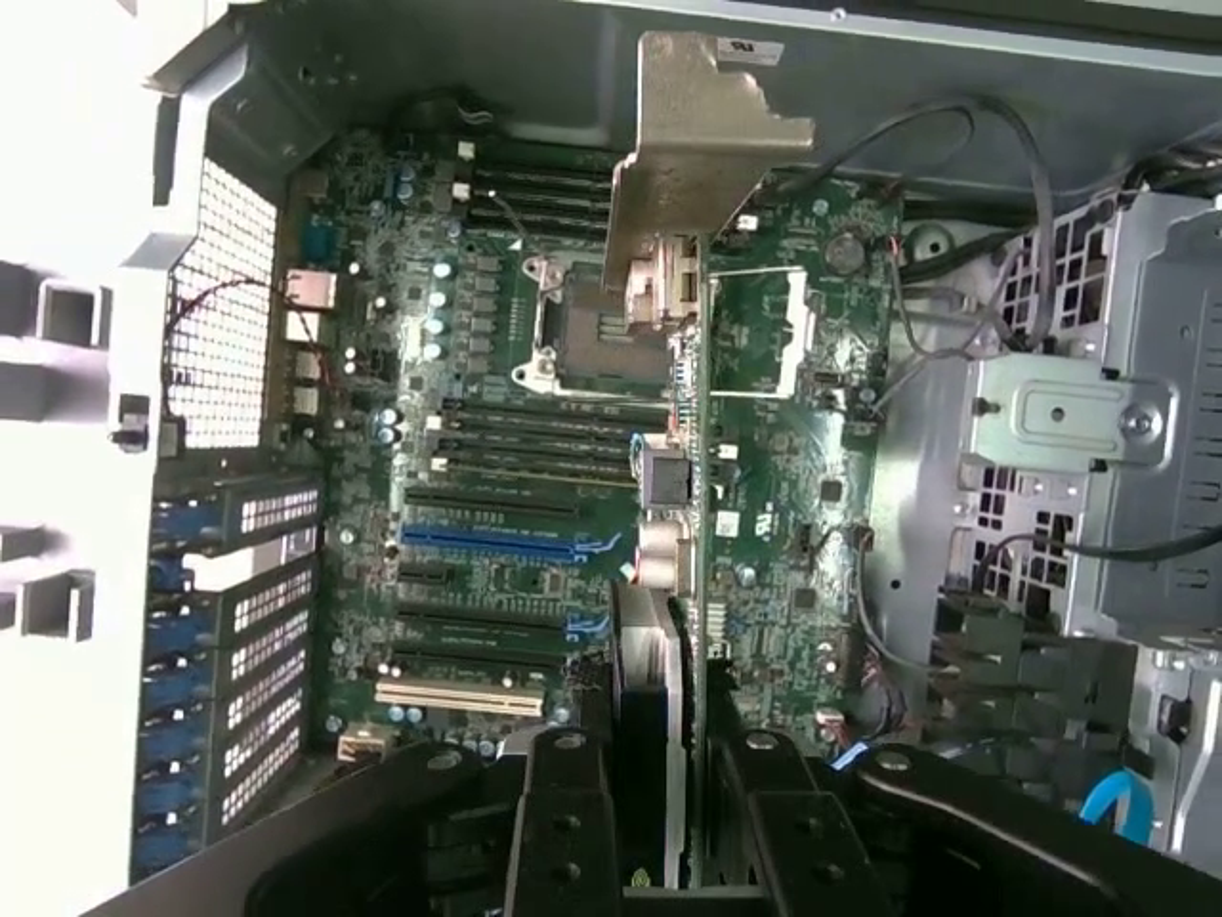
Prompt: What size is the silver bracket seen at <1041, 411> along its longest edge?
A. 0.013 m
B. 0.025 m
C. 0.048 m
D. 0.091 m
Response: D.

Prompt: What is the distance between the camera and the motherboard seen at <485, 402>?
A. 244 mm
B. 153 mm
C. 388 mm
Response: C.

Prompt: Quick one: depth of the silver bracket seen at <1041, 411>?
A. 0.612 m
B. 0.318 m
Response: B.

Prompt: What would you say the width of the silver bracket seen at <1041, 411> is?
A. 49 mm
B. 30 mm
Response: A.

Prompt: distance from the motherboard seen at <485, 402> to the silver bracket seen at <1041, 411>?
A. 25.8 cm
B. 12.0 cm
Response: A.

